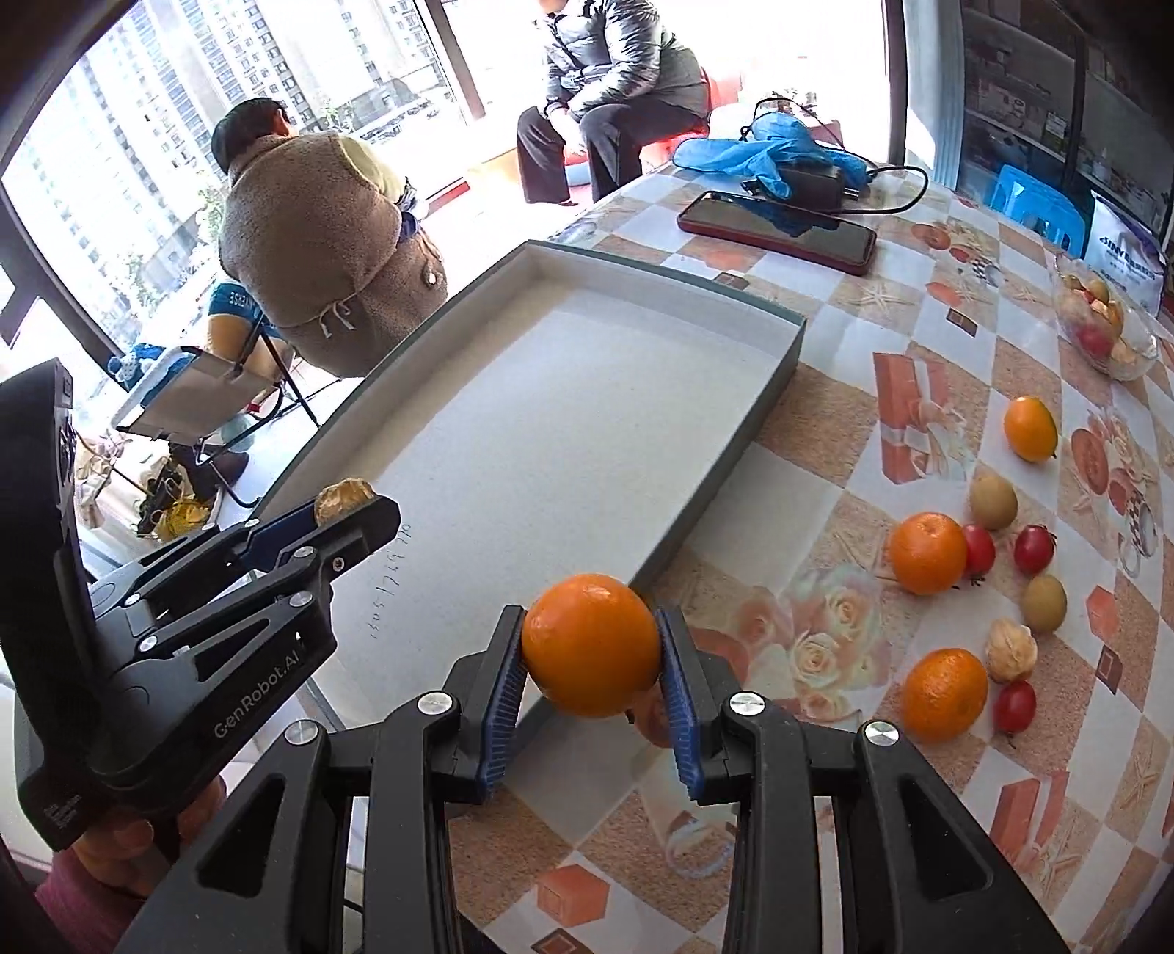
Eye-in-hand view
With fake shallow focus locked on the nearest part of the scene, which of the dark phone or the orange at column 588, row 634 would look softer?
=> The dark phone.
With y measured upward from the image's bottom edge, which of the dark phone or the orange at column 588, row 634 comes first when sorting by y ascending?
=> The orange.
